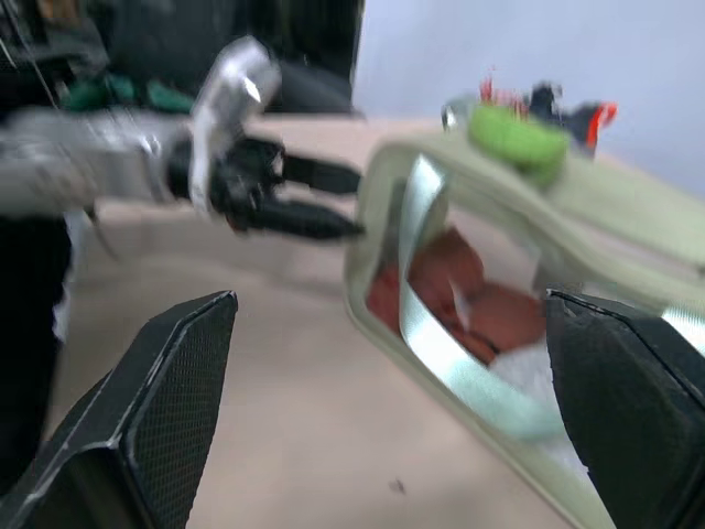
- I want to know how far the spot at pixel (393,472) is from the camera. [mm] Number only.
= 248
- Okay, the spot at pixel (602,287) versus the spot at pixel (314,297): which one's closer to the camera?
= spot at pixel (602,287)
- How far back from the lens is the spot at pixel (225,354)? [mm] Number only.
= 95
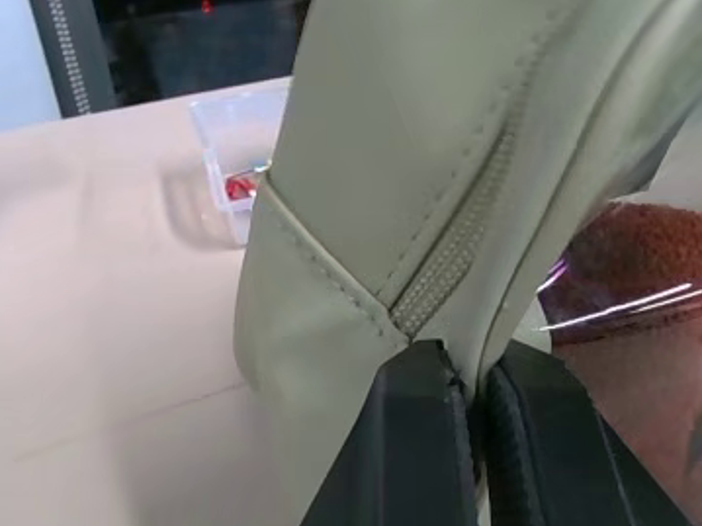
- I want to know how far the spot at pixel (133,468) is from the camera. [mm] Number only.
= 237
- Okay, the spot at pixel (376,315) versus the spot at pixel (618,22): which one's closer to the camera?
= spot at pixel (618,22)
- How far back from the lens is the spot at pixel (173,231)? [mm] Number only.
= 394
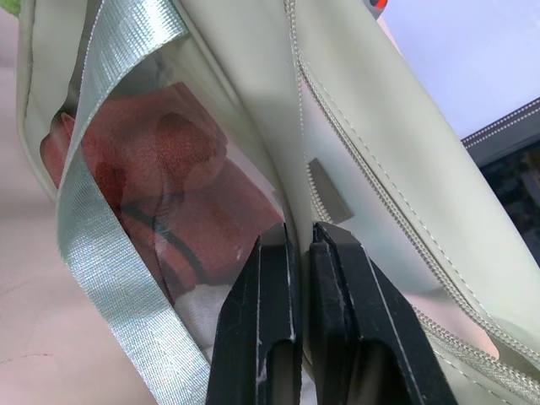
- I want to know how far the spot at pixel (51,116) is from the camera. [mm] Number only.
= 144
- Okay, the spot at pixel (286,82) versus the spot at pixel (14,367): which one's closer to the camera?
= spot at pixel (286,82)
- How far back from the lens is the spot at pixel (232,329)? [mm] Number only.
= 61
